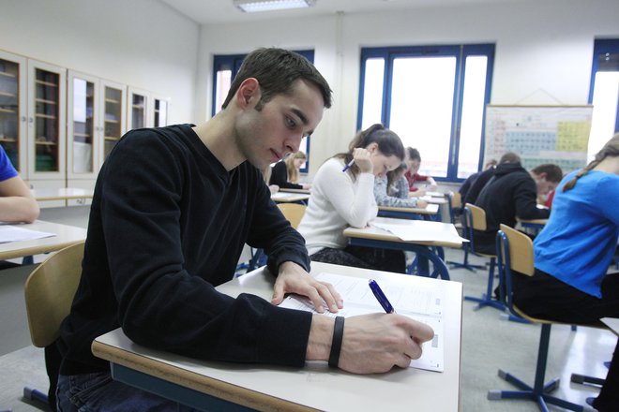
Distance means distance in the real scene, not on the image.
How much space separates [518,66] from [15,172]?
6.06 meters

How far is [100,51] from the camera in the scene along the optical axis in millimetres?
5172

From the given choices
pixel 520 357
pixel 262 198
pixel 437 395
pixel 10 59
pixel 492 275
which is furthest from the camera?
pixel 10 59

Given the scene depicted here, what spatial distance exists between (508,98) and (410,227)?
4.51 meters

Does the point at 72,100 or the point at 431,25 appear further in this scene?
the point at 431,25

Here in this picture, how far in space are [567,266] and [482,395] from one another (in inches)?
28.0

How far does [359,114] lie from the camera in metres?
6.43

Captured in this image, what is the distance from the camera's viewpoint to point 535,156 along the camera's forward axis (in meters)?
5.57

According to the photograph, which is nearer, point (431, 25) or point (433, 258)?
point (433, 258)

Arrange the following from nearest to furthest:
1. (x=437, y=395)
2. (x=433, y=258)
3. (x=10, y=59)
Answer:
(x=437, y=395) < (x=433, y=258) < (x=10, y=59)

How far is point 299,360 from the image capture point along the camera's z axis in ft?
1.91

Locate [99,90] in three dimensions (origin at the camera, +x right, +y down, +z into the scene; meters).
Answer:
(-2.64, -1.46, 4.93)

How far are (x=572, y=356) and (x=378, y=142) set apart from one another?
1.70 metres

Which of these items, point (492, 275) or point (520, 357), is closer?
point (520, 357)

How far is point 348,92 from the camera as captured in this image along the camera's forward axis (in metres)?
6.36

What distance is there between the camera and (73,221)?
3.82 m

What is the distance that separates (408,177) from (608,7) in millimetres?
3405

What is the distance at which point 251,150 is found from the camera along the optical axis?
91 centimetres

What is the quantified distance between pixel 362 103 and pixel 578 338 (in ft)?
15.4

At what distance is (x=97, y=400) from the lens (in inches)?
29.6

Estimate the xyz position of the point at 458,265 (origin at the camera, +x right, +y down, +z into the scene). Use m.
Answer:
(1.61, 0.65, 4.25)

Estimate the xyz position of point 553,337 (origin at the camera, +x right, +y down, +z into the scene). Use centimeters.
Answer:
(161, 87, 258)

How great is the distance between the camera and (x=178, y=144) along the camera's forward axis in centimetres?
81
